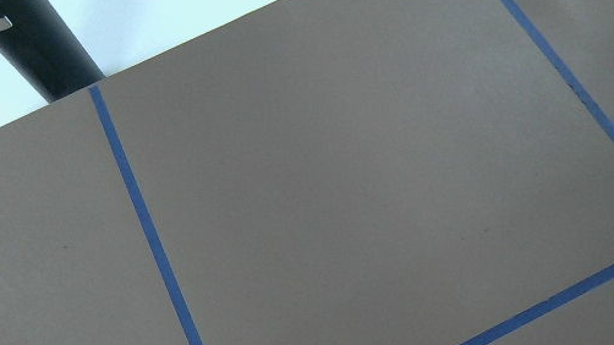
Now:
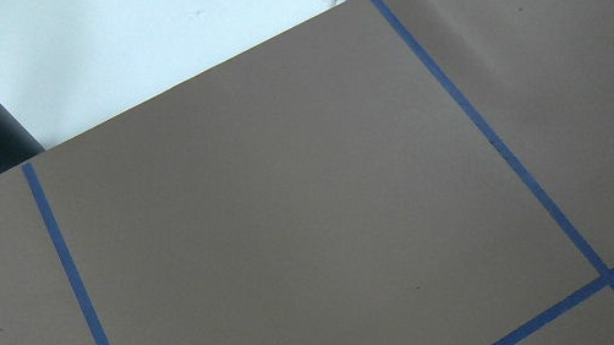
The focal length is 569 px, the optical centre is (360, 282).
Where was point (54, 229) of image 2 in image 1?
[119, 151]
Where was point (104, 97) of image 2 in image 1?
[168, 29]
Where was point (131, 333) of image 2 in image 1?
[193, 257]
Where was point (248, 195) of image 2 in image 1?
[316, 127]
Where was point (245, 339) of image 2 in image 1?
[307, 270]
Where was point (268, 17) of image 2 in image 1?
out of view
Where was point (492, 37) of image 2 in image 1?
out of view
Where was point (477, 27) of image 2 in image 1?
out of view
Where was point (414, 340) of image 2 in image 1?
[480, 282]
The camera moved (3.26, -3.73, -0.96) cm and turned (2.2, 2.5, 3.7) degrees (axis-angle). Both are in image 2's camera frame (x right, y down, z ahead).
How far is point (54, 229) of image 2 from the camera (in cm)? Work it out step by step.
In image 1: (119, 151)
Lens distortion: small
Without the rotation = (119, 151) rotated by (-2.2, -2.5, -3.7) degrees = (84, 188)
Disparity in y = 188 - 229 = -41 px
Pixels from centre = 188 - 282 = -94 px
Depth = (focal length * move down - pixels from centre * move ahead) / disparity = (569 * (-3.73) - (-94) * (-0.96)) / (-41) = (-2122.37 - 90.24) / (-41) = -2212.61 / (-41) = 54.0 cm
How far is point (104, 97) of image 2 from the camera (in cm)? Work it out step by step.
In image 1: (168, 29)
Lens distortion: small
Without the rotation = (168, 29) rotated by (-2.2, -2.5, -3.7) degrees = (128, 64)
Disparity in y = 64 - 97 = -33 px
Pixels from centre = 64 - 282 = -218 px
Depth = (focal length * move down - pixels from centre * move ahead) / disparity = (569 * (-3.73) - (-218) * (-0.96)) / (-33) = (-2122.37 - 209.28) / (-33) = -2331.65 / (-33) = 70.7 cm
